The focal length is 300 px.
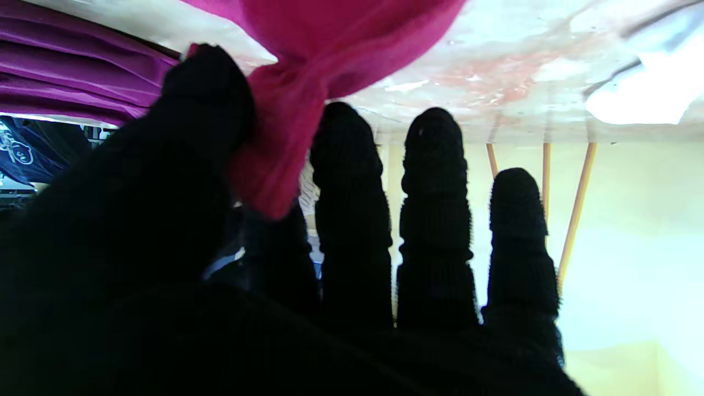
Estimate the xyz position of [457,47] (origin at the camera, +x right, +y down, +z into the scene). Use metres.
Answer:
(0.053, -0.076, 0.155)

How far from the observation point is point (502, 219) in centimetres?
12.2

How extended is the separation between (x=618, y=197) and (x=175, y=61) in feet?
1.974

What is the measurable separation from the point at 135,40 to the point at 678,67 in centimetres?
30.2

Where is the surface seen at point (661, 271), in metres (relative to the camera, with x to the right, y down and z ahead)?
(0.455, 0.116, 0.438)

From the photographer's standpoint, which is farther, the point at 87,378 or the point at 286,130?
the point at 286,130

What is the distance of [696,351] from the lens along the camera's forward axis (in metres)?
0.421

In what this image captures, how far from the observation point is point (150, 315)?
49mm

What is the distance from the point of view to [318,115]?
9.7 centimetres

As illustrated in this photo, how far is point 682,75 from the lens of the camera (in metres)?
0.160

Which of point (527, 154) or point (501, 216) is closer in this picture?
point (501, 216)

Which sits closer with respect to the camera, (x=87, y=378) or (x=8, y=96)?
(x=87, y=378)

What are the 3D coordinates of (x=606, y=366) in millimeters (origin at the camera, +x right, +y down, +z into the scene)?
(419, 288, 494)

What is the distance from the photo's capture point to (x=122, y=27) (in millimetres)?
160

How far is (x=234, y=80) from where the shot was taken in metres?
0.082

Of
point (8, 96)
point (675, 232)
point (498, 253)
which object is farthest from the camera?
point (675, 232)

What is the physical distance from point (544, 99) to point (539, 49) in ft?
0.274

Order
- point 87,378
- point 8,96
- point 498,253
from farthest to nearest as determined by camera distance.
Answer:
1. point 8,96
2. point 498,253
3. point 87,378

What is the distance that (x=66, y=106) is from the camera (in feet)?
1.136

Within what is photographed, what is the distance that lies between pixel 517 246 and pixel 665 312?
535 mm

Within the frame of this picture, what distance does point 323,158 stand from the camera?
9.7 centimetres

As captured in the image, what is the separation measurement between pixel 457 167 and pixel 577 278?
55.7 cm

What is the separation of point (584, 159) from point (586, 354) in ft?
1.094
